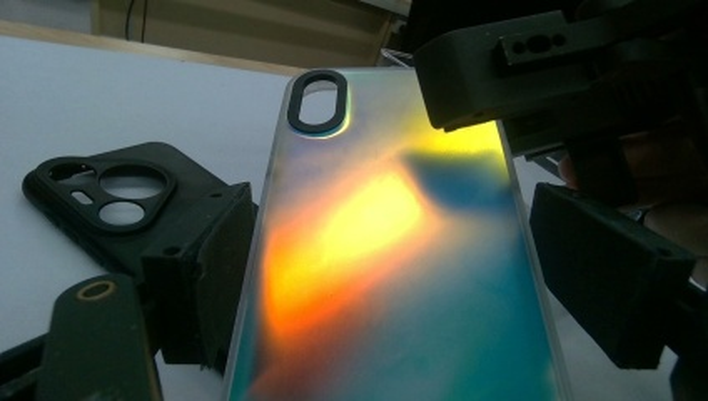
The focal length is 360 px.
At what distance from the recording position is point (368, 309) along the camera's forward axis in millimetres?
75

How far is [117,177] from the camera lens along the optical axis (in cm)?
18.9

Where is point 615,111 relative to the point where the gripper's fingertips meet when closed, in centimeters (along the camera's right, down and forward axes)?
(9.2, -4.1, 2.7)

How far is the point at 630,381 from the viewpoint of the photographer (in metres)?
0.199

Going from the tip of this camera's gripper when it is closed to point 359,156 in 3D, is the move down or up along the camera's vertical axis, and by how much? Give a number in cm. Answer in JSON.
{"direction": "up", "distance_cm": 1.8}

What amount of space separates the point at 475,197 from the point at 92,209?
15.9cm

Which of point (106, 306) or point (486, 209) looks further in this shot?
point (486, 209)

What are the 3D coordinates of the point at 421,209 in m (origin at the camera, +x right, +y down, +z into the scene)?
(0.016, 0.002, 0.086)

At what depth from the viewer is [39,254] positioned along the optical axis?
0.145 metres

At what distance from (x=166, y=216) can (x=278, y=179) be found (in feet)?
0.342

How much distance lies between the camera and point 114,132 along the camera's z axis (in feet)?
0.743

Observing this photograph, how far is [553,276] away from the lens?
9.2 centimetres

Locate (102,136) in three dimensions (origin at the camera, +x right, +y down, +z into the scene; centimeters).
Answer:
(-15.3, -3.9, 22.0)

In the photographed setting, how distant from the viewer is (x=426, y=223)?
8.4 cm

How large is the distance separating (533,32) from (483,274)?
0.204ft

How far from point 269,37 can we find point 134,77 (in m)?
1.277

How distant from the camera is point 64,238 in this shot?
15.4cm

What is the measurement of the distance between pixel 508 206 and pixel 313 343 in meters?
0.054

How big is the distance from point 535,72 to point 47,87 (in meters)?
0.297

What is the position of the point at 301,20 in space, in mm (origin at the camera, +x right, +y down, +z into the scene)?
(-204, -718, 1445)

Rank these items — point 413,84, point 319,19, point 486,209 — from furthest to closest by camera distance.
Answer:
point 319,19
point 413,84
point 486,209

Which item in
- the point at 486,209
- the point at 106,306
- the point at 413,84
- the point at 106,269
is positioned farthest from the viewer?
the point at 106,269

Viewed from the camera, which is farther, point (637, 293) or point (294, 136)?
point (294, 136)

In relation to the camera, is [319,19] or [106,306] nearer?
[106,306]

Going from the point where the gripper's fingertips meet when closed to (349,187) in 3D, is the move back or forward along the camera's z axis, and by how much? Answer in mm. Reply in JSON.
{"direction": "back", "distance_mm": 22}

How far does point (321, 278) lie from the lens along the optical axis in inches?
3.11

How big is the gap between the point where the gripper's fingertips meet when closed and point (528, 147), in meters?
0.077
